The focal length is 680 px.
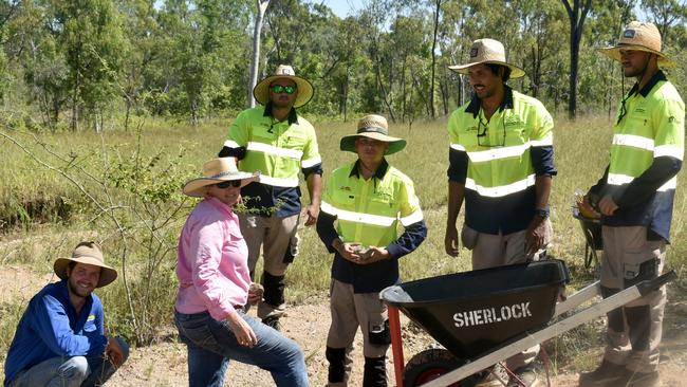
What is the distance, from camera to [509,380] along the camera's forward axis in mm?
3789

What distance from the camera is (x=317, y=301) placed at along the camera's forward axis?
20.4ft

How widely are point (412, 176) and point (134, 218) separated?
23.7ft

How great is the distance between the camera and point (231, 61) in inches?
1499

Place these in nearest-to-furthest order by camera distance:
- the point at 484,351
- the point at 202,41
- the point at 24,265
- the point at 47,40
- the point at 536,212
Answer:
the point at 484,351 < the point at 536,212 < the point at 24,265 < the point at 47,40 < the point at 202,41

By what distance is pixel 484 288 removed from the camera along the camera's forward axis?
3777 millimetres

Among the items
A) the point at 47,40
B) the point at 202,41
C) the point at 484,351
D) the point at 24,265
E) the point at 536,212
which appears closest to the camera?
the point at 484,351

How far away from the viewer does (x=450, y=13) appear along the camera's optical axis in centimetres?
4203

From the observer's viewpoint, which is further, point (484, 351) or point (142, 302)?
point (142, 302)

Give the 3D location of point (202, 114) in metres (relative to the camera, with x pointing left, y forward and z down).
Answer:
(6.85, 33.19, -3.82)

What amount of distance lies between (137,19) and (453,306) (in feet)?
131

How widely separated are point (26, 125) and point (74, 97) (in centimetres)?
1945

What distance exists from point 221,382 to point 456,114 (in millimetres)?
2131

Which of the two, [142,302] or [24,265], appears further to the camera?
[24,265]

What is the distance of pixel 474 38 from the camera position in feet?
141

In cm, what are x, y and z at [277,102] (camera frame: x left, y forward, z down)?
(49, 505, -68)

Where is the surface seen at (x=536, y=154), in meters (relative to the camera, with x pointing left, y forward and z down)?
(-1.15, 4.06, -0.23)

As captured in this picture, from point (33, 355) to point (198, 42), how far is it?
31348mm

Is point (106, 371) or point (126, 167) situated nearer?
point (106, 371)

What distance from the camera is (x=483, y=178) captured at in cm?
417

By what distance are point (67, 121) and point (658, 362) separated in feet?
101

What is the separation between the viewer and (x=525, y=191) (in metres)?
4.10

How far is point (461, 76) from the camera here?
3991 centimetres
